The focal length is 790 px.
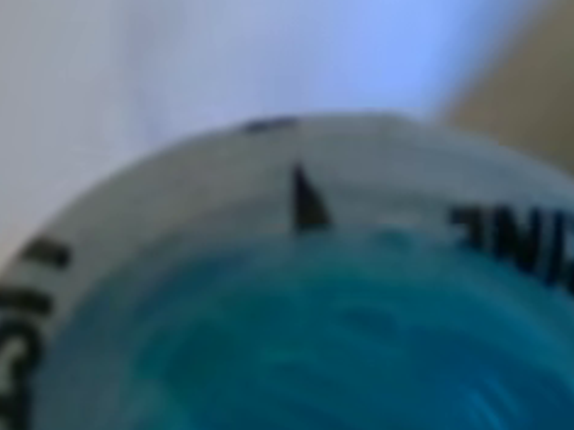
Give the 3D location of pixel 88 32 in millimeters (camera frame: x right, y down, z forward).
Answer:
(-44, -40, 171)

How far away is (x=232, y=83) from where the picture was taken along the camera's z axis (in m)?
0.189

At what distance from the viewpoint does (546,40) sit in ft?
0.632

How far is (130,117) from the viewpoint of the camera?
0.193 m

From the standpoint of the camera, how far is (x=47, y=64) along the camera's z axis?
0.176 meters

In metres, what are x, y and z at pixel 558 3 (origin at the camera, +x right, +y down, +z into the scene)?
(0.063, -0.049, 0.184)

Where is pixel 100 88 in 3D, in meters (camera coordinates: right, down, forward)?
(-0.044, -0.030, 0.184)

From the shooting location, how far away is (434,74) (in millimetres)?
197

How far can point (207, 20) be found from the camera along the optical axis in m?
0.173

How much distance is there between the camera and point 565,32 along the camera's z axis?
0.192 metres

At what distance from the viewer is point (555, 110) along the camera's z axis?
213 millimetres

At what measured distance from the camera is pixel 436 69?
0.641ft
